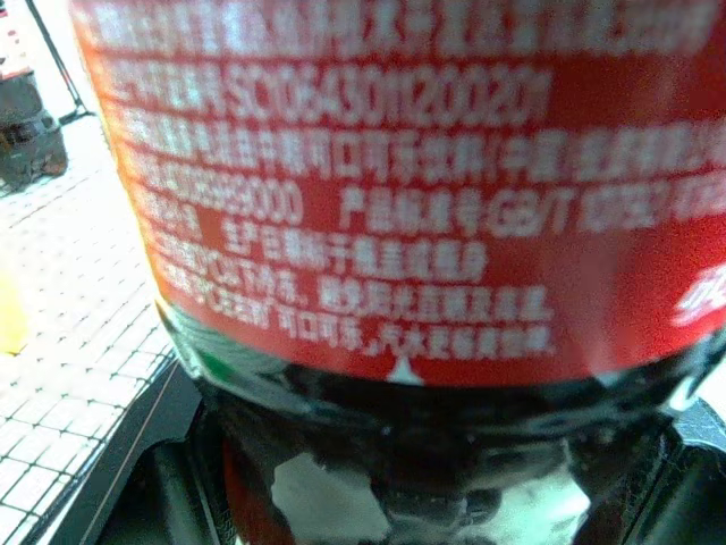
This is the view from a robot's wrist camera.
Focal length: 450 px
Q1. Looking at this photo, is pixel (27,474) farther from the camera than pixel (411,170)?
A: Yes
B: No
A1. A: Yes

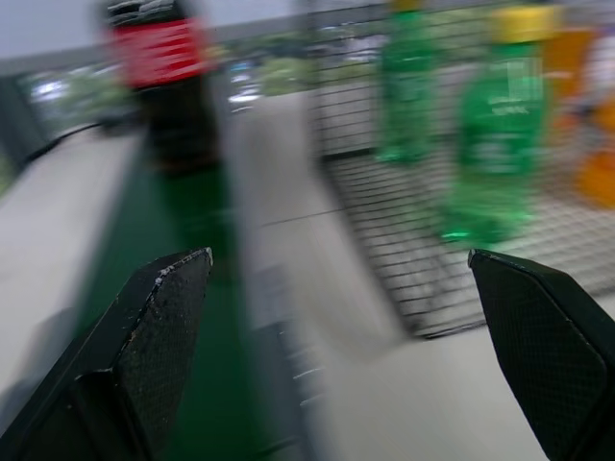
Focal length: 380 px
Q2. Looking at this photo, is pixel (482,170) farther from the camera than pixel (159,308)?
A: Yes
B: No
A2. A: Yes

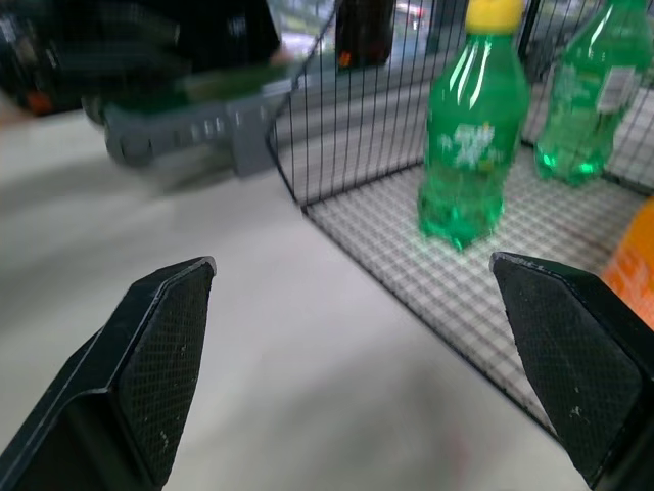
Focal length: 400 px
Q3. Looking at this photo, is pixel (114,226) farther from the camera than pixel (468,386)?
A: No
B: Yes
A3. B: Yes

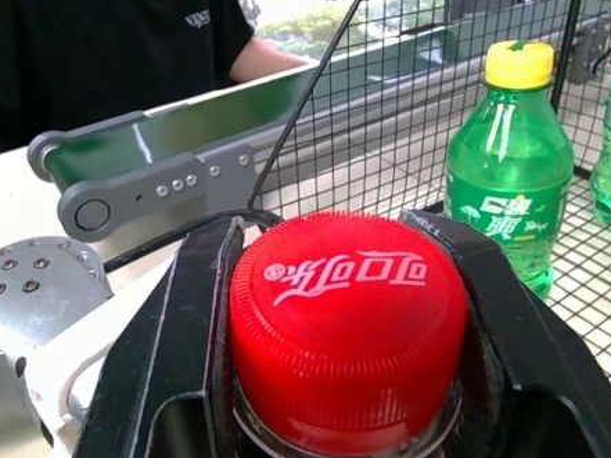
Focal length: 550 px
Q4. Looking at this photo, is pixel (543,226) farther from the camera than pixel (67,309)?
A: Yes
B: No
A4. A: Yes

